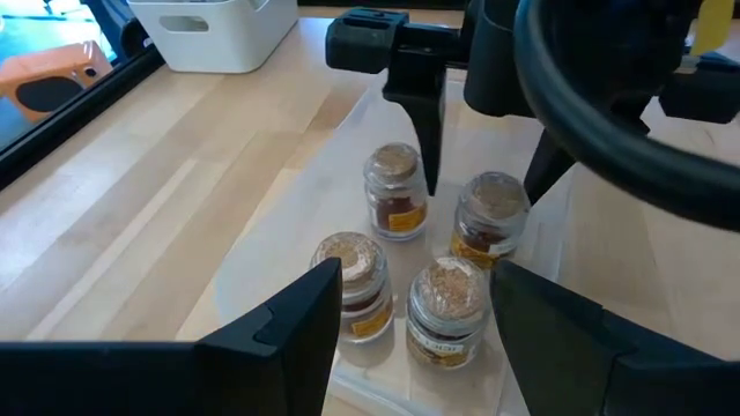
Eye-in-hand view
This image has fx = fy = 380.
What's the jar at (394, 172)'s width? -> I'd estimate 3.6 centimetres.
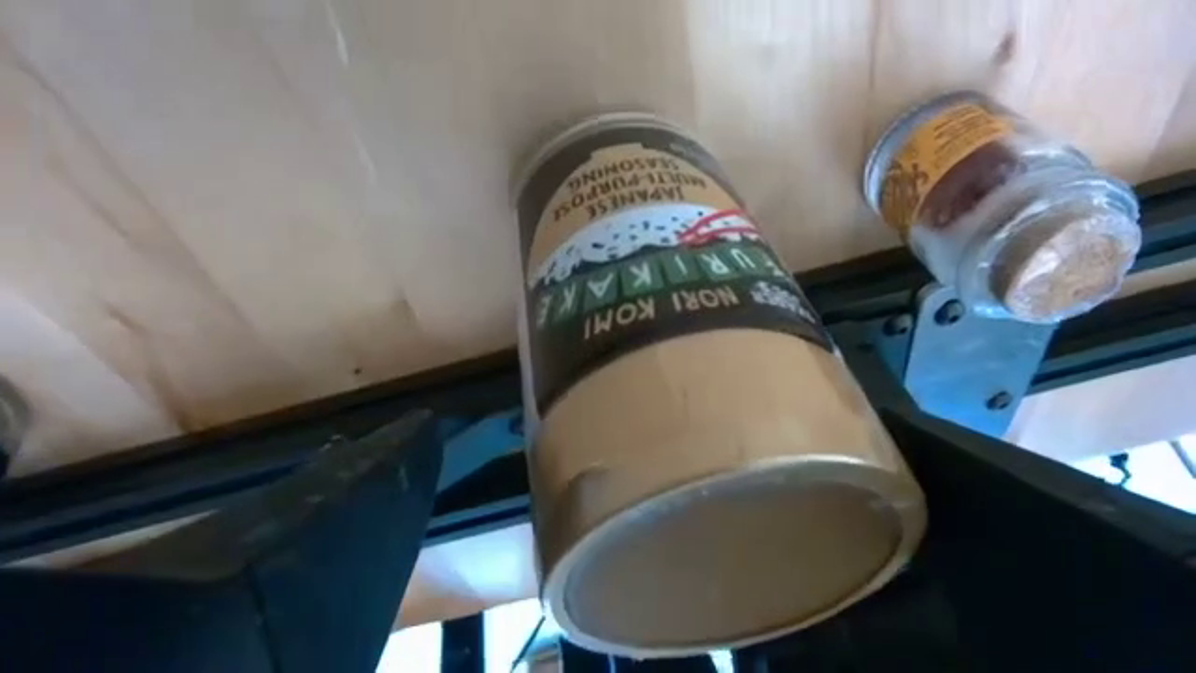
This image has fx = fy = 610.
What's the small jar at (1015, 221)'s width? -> I'd estimate 4.0 centimetres.
